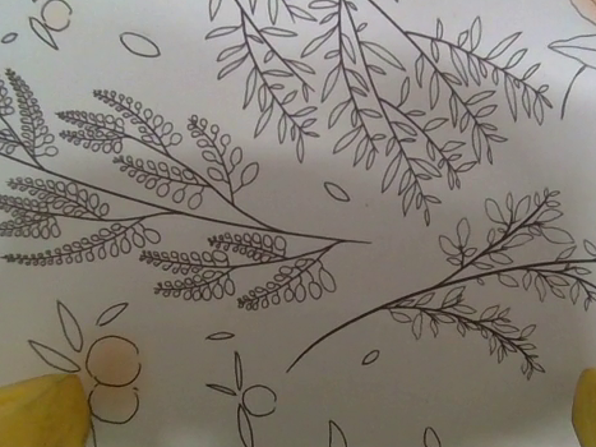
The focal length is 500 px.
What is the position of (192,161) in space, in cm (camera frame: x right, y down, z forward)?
(-2.0, -1.2, 9.8)

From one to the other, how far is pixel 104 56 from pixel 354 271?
0.064 m

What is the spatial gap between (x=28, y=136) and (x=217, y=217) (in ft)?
0.128

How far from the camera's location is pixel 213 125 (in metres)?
0.097

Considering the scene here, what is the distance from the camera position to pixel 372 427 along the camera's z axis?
101 millimetres

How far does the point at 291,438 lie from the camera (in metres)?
0.100

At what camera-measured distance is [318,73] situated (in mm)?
97

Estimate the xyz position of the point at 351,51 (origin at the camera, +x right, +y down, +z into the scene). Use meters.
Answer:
(0.011, -0.034, 0.097)

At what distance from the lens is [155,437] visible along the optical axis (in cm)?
10.0

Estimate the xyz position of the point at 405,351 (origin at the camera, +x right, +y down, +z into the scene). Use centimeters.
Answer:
(2.2, 2.6, 10.0)

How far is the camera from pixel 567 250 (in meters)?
0.100

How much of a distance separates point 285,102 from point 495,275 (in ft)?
0.180

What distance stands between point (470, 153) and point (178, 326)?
67 millimetres

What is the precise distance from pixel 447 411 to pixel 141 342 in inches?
2.48

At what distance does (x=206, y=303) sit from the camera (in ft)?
0.324

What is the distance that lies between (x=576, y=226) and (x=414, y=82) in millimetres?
45

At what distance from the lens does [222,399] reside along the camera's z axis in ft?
0.328

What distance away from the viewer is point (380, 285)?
9.9 cm
